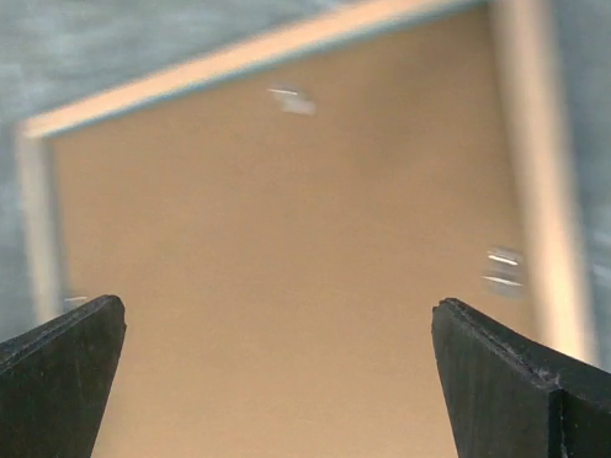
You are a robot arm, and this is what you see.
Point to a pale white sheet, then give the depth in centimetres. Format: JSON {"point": null, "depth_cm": null}
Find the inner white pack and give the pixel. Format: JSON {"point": null}
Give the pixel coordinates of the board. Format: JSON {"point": [282, 232]}
